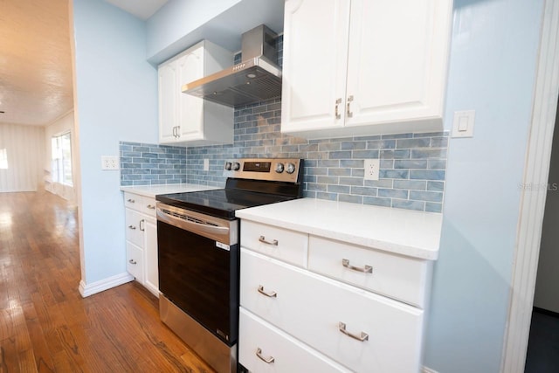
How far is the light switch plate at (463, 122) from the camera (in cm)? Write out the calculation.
Edge pixels: (463, 110), (463, 137)
True span ≈ 12.3 cm
Apparent span = 137 - 110 = 27 px
Focal length ≈ 230 px
Depth = focal length · true span / apparent span = 230 · 12.3 / 27 = 104.8 cm
